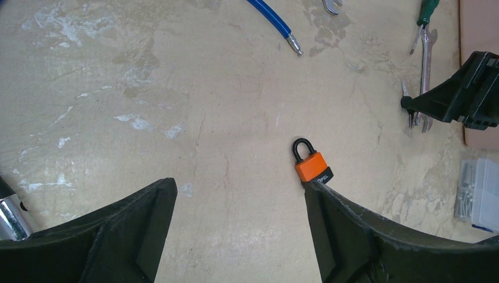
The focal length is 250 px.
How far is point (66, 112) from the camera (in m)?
0.252
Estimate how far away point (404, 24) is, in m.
0.488
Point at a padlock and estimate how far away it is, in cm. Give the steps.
Pixel: (312, 168)
Opposite edges: (296, 170), (321, 154)
Size in pixels = √((321 − 296)² + (170 − 154)²) = 30 px
Real size ≈ 4.3 cm
Depth = focal length × real size / size in pixels = 250 × 4.3 / 30 = 35.8 cm
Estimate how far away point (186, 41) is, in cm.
30.7
